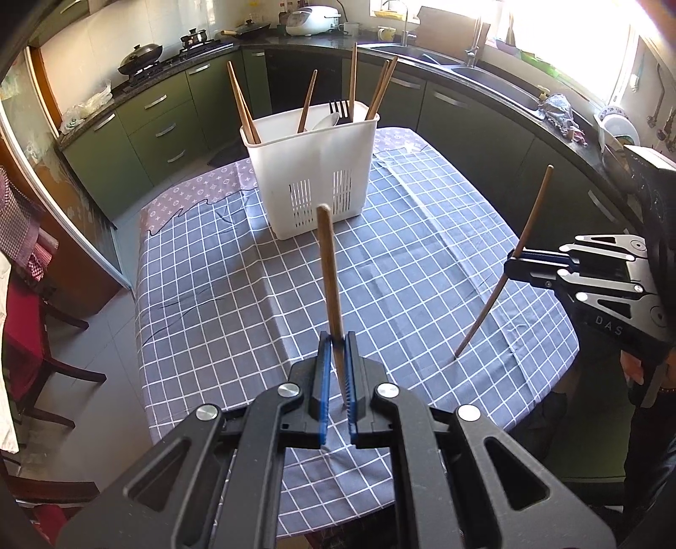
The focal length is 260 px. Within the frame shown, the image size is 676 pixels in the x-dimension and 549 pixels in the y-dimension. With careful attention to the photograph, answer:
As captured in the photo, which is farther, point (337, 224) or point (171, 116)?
point (171, 116)

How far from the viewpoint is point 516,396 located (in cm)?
23.9

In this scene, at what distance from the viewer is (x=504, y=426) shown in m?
0.222

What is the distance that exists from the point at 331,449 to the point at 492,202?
3.058 ft

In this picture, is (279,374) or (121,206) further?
(121,206)

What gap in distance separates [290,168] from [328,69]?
1.035m

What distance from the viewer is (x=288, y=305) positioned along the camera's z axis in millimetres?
305

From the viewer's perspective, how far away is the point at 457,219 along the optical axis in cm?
37.6

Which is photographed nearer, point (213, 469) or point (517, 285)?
point (213, 469)

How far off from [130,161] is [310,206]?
1.603 metres

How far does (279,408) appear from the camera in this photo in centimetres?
7.1

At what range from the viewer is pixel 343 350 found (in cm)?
11.8

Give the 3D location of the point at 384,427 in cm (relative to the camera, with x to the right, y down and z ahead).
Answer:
(1.5, 4.6, 6.9)

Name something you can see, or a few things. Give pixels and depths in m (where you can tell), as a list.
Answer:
- black fork [340, 111]: 0.267 m
- white basket [313, 178]: 0.276 m
- table [211, 296]: 0.310 m
- brown chopstick [330, 275]

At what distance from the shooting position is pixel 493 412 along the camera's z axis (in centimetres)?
23.4

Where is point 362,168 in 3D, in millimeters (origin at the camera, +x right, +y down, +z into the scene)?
(32, -130, 293)

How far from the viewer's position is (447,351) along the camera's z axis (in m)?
0.275

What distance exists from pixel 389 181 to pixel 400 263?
16.4 cm
